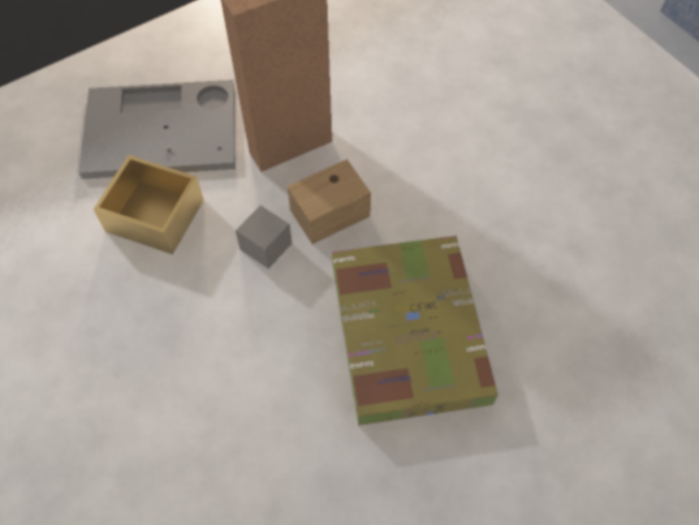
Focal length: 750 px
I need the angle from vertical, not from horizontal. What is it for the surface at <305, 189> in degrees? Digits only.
90
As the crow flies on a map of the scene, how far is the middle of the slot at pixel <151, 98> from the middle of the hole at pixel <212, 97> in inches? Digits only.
3.2
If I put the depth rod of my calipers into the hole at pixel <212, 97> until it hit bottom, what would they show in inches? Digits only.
0.4
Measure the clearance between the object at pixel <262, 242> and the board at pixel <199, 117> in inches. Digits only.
3.7
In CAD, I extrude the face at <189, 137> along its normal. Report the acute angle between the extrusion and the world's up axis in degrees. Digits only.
0
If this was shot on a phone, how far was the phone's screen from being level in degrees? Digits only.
30
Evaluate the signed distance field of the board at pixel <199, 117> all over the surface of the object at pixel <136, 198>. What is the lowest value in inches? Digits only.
0.2
